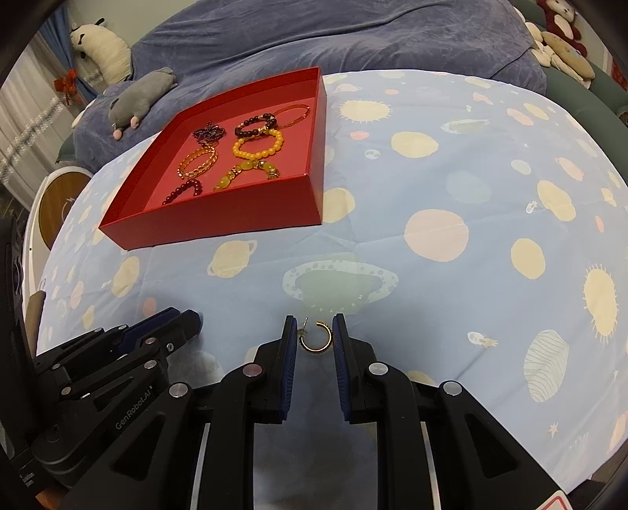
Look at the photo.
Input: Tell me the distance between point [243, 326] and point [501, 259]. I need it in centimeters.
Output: Roughly 18.3 centimeters.
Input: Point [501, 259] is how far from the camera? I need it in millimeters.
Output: I'd say 133 millimeters.
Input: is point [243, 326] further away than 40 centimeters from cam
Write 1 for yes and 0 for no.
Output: 0
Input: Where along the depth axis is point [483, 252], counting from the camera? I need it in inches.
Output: 5.5 inches from the camera.
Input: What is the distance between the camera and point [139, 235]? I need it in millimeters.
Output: Its depth is about 196 millimeters.
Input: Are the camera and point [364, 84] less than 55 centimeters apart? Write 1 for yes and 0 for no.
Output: 1
